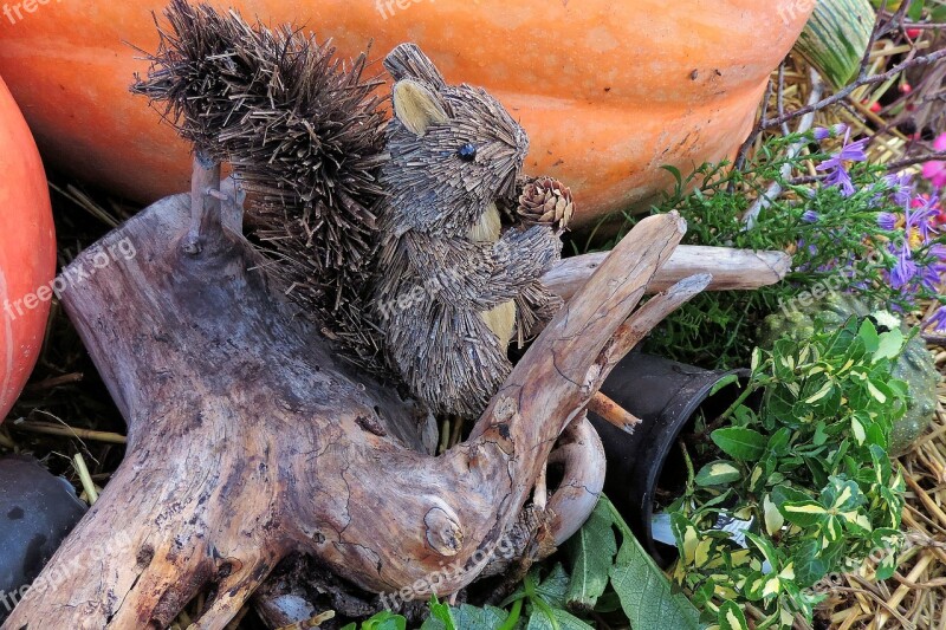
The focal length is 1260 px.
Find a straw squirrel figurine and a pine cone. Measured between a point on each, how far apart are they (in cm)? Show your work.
Straw squirrel figurine: pixel (370, 199), depth ~ 67.2 cm
Pine cone: pixel (546, 203), depth ~ 71.2 cm
Gap in the image plane ~ 9.6 cm
Depth gap = 71.2 - 67.2 = 4.0 cm
Straight-line distance = sqrt(gap in the image plane**2 + depth gap**2) = sqrt(9.6**2 + 4.0**2) = 10.4 cm
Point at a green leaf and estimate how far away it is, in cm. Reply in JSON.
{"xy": [591, 559], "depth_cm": 75.1}
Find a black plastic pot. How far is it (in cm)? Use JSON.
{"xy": [655, 435], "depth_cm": 76.0}
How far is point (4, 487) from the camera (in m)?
0.72
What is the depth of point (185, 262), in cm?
77.7
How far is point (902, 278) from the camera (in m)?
0.84
